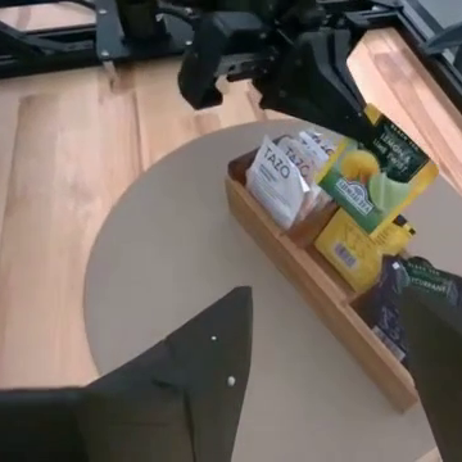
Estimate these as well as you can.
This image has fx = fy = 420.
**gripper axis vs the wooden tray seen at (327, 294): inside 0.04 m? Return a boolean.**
False

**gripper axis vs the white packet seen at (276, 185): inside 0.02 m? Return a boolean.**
False

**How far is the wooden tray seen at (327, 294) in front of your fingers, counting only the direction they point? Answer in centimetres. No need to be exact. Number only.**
18

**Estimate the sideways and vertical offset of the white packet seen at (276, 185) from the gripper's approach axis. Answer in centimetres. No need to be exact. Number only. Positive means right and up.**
[-2, -3]

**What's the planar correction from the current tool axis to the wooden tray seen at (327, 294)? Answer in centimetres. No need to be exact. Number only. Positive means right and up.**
[2, -10]

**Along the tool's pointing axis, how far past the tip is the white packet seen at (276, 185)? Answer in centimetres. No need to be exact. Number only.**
25

